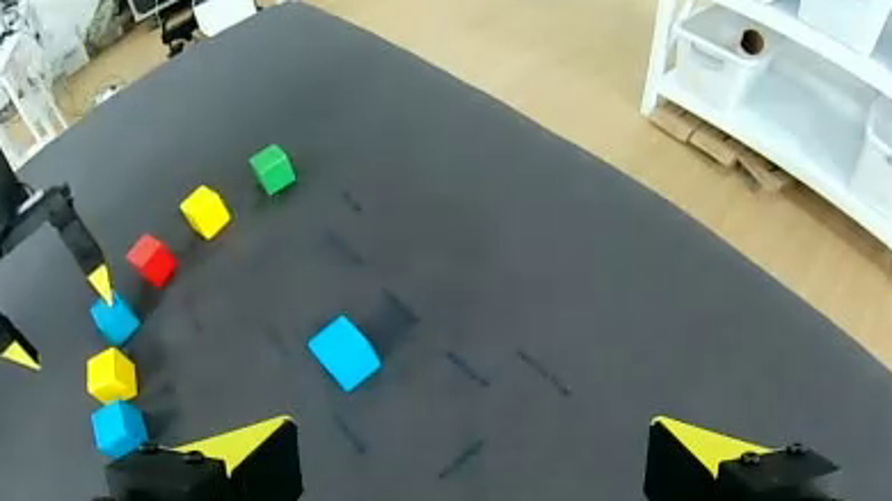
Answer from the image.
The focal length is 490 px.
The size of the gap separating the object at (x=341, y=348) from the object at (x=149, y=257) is 177mm.
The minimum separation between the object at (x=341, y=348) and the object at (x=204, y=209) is 173mm.
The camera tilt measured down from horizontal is 52 degrees.
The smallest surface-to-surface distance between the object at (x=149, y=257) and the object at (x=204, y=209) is 32mm.
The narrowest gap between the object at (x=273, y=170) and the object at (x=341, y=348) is 174mm.
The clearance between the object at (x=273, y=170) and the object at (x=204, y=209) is 36mm.
